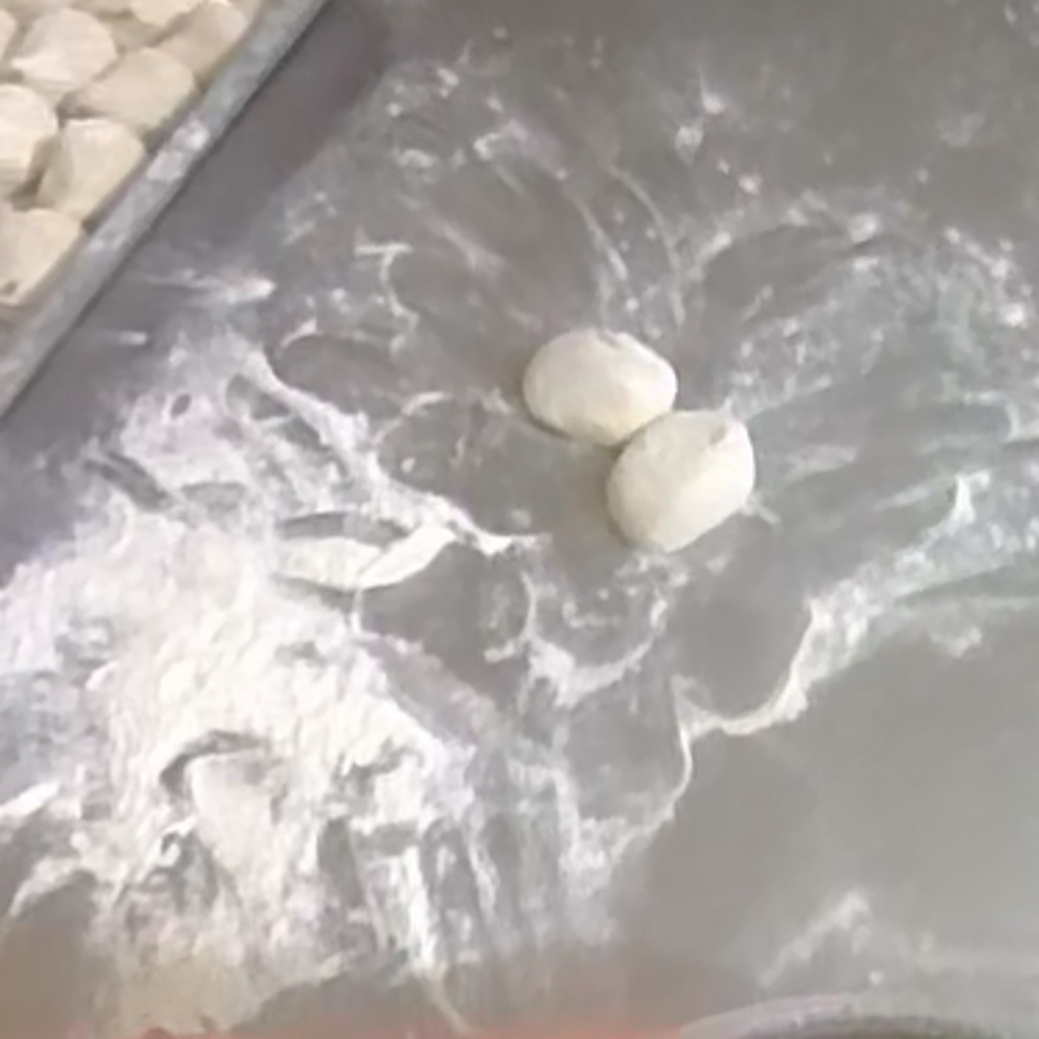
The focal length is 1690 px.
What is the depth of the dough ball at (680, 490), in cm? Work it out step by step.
Opposite edges: (605, 481), (755, 480)
Physical size ≈ 5.1 cm
Size in pixels = √((755 - 605)² + (481 - 480)²) = 150 px
Distance from the camera = focal length · physical size / size in pixels = 1690 · 5.1 / 150 = 57.5 cm
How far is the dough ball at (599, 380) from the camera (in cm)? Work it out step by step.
Opposite edges: (520, 387), (677, 387)
Physical size ≈ 5.6 cm
Size in pixels = 677 - 520 = 157 px
Distance from the camera = focal length · physical size / size in pixels = 1690 · 5.6 / 157 = 60.3 cm
